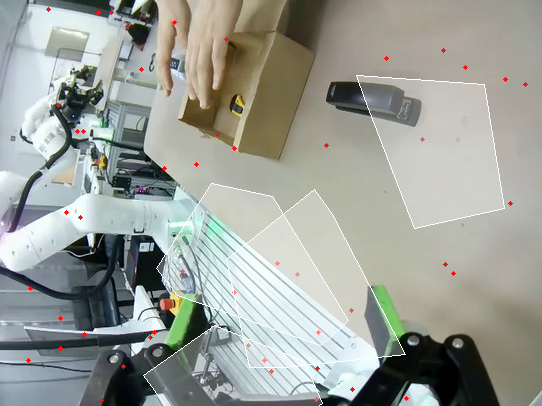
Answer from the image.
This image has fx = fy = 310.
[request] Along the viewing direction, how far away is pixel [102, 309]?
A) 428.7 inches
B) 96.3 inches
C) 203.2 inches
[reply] B
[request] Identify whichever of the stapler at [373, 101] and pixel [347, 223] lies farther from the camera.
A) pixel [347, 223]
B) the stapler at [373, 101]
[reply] A
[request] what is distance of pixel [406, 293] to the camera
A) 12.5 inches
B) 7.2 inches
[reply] A
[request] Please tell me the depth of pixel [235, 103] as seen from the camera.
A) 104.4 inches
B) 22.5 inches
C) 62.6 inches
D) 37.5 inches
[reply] B
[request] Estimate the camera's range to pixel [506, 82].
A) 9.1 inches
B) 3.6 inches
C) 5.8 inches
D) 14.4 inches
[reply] A
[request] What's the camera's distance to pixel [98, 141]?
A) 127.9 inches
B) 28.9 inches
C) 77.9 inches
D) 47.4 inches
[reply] C
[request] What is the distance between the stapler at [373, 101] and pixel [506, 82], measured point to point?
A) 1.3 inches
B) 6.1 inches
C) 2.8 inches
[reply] B
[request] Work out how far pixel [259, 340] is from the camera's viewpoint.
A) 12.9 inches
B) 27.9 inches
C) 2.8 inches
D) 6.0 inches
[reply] B
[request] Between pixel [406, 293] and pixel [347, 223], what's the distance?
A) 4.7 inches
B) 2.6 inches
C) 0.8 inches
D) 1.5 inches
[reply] A
